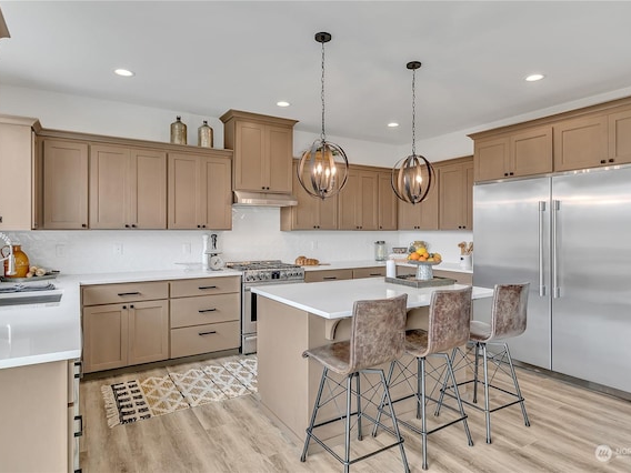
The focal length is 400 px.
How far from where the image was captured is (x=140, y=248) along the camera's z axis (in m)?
4.44

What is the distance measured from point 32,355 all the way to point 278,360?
160cm

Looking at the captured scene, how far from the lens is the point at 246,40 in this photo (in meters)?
2.84

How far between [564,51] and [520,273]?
2009mm

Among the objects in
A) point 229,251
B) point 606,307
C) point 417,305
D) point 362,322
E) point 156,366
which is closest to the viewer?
point 362,322

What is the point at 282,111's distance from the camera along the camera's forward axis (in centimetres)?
453

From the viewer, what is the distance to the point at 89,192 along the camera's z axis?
154 inches

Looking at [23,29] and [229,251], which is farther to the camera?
[229,251]

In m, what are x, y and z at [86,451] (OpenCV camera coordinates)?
(-1.42, 1.33, 2.48)

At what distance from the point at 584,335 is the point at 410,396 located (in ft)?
5.80

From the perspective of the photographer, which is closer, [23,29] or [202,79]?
[23,29]

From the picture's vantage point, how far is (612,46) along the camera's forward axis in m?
2.83

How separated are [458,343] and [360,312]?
795mm

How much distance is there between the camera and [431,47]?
2.90 m

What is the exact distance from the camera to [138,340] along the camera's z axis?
3866 mm

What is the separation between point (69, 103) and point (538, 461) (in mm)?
4951

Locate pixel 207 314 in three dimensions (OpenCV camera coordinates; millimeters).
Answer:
(-1138, 824, 4212)

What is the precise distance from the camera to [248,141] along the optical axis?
464 centimetres

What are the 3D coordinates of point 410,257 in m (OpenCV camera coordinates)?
(0.77, 0.17, 3.23)

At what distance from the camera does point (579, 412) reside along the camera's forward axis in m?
2.98

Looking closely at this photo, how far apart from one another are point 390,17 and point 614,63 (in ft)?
6.58

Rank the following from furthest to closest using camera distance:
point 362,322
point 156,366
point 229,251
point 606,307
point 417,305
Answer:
point 229,251 > point 156,366 > point 606,307 > point 417,305 > point 362,322

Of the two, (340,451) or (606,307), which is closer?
(340,451)
